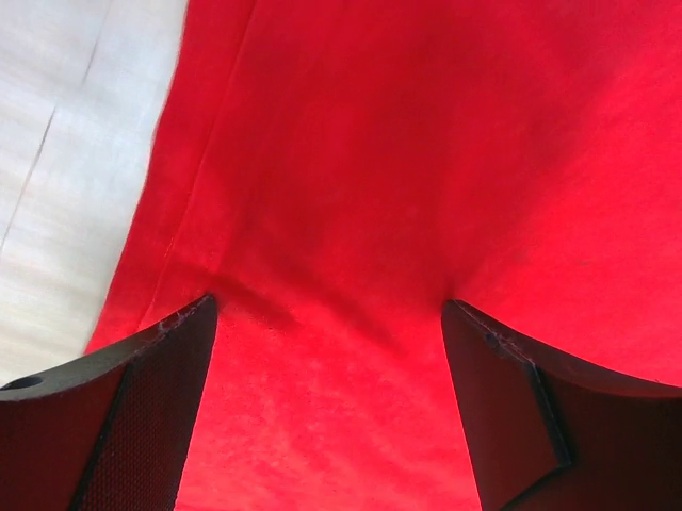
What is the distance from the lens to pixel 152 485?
9.7cm

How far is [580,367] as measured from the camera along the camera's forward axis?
0.09m

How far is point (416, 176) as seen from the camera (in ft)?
0.43

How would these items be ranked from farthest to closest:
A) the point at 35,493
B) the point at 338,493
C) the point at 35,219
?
the point at 338,493 → the point at 35,219 → the point at 35,493

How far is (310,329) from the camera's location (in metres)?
0.16

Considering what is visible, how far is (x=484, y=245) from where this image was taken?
145 mm

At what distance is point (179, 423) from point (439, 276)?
9.6 centimetres

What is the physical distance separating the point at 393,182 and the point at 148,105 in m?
0.08

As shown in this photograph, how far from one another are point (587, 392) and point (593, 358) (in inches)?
4.81

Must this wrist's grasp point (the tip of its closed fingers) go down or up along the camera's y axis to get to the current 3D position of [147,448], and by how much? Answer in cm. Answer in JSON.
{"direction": "down", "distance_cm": 2.5}

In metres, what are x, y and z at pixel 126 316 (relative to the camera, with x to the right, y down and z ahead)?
(-0.080, 0.022, 0.155)

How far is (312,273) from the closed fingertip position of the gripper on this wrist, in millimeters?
15

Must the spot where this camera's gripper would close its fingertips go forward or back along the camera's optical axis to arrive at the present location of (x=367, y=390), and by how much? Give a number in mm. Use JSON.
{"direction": "forward", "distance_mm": 28}

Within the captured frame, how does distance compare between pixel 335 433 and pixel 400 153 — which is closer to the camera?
pixel 400 153

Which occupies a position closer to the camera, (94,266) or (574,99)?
(574,99)

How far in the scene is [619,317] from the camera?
0.16 meters

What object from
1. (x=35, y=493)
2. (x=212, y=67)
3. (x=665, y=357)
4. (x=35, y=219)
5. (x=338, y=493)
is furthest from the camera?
(x=338, y=493)

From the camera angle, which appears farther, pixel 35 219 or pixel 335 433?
pixel 335 433

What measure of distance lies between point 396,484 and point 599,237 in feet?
0.50

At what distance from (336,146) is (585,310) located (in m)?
0.11

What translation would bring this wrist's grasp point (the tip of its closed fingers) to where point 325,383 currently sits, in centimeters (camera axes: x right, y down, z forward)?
(-0.4, 3.4, 2.5)

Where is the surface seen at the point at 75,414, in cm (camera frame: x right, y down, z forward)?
(-4.3, 2.5, 6.7)

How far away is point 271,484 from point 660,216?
0.20m

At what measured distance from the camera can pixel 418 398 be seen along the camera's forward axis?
0.18m

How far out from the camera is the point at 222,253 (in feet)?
0.47

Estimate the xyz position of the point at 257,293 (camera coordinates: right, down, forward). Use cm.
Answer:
(-3.1, 1.3, 15.1)

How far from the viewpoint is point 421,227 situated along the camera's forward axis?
141 mm
